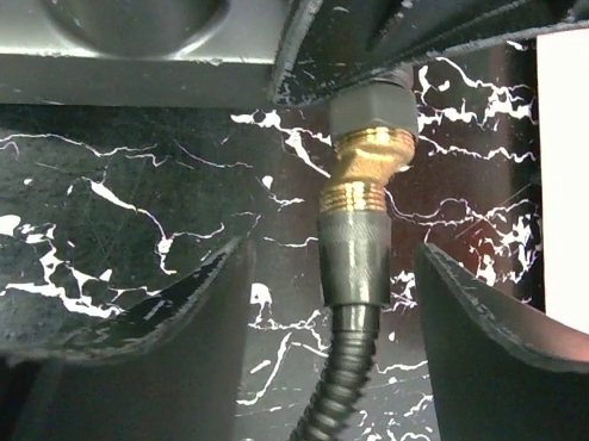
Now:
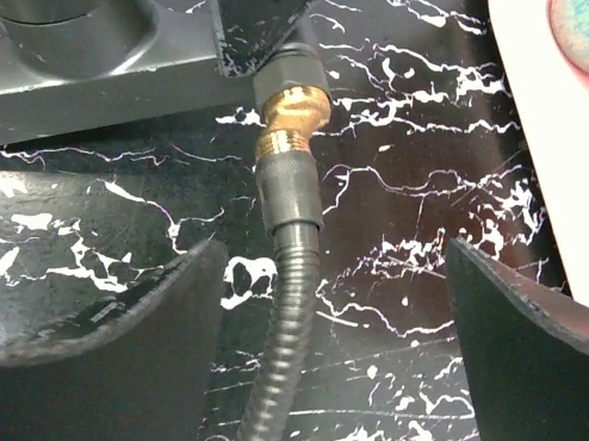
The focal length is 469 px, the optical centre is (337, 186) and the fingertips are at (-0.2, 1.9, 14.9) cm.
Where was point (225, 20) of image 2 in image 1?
[302, 52]
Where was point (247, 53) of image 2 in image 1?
[308, 88]
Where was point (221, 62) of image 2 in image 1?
[275, 88]
